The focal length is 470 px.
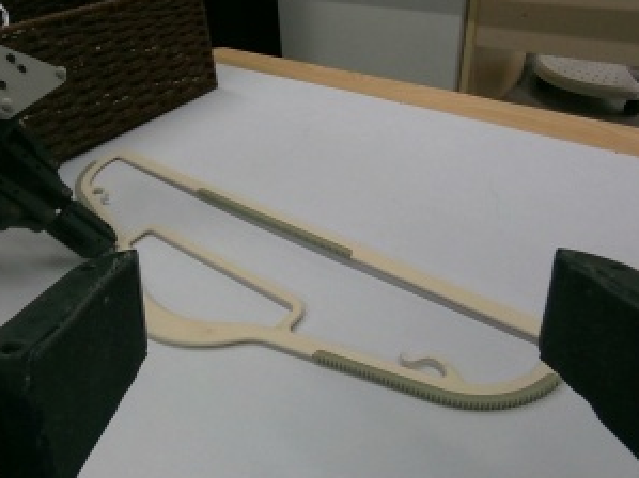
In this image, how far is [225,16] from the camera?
1370 millimetres

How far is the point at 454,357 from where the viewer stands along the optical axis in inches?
9.59

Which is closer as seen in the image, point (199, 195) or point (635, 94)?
point (199, 195)

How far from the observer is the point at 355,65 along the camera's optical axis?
5.313 ft

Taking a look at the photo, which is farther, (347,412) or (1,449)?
(347,412)

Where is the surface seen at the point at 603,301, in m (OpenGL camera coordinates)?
(0.050, -0.011, -0.083)

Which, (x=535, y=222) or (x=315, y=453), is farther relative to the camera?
(x=535, y=222)

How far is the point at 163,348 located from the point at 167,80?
1.130 ft

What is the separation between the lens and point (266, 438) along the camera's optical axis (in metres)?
0.216

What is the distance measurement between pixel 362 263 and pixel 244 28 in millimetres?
1344

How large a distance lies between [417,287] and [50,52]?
0.372 metres

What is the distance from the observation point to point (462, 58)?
4.813 feet

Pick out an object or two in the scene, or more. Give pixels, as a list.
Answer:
- hanger (276, 227)

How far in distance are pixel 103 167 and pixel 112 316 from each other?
0.397 metres

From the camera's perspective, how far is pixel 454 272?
0.292 metres

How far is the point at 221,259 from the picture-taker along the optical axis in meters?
0.316

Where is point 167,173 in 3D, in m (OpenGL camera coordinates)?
(-0.136, 0.058, -0.410)

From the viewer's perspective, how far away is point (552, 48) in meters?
1.333
